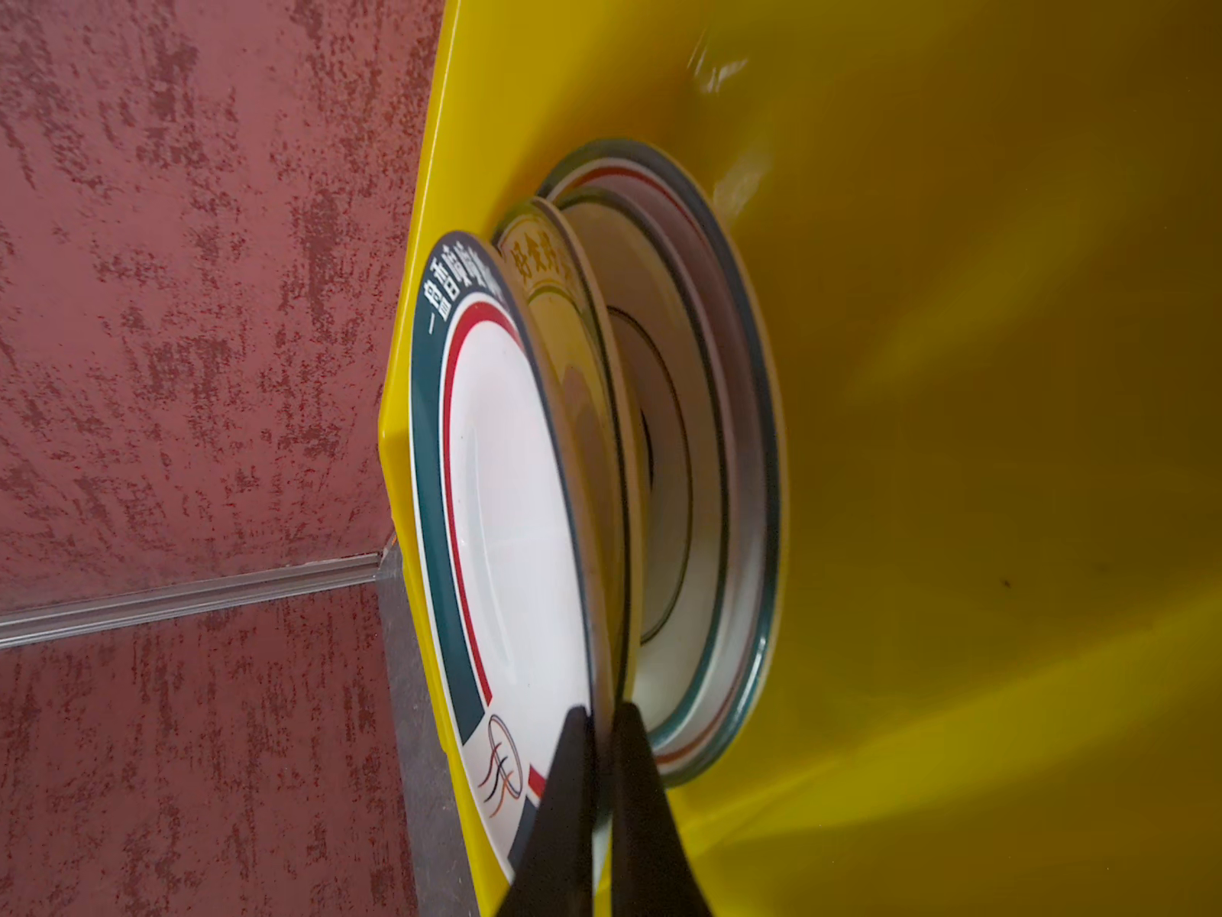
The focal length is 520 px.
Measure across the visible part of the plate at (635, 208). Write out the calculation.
Actual span ≈ 14.0 cm
Opposite edges: (632, 142), (739, 729)
Span in pixels = √((739 − 632)² + (729 − 142)²) = 597 px
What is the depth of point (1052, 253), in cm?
11.8
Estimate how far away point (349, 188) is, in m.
0.272
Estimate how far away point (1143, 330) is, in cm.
10.6
